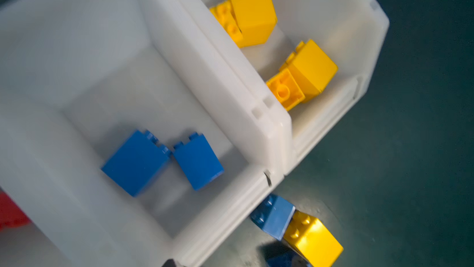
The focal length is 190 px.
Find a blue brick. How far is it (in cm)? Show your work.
Position in the image: (272, 214)
Edge pixels: (263, 230), (283, 198)
Span in the image = sqrt((283 - 263)**2 + (230 - 198)**2) = 38 px
True span ~ 3.1 cm
Distance = focal length * true span / span in the image = 190 * 3.1 / 38 = 15.5 cm
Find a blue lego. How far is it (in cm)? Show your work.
Position in the image: (140, 160)
Edge pixels: (121, 146), (154, 177)
Span in the image = sqrt((154 - 121)**2 + (177 - 146)**2) = 45 px
True span ~ 3.3 cm
Distance = focal length * true span / span in the image = 190 * 3.3 / 45 = 13.9 cm
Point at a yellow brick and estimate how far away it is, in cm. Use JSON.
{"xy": [308, 236], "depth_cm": 17.4}
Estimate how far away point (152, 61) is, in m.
0.18
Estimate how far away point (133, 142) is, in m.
0.15
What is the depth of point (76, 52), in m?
0.14
